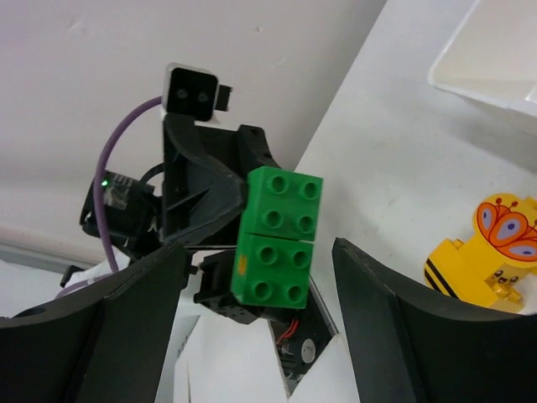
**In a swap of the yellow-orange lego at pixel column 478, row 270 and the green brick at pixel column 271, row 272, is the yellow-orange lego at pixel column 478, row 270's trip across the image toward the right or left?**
left

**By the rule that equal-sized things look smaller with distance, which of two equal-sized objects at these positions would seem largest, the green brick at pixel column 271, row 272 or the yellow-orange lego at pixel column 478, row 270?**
the green brick

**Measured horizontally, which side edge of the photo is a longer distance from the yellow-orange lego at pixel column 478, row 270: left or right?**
left

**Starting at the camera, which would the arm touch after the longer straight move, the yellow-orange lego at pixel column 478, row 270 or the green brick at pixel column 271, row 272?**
the yellow-orange lego

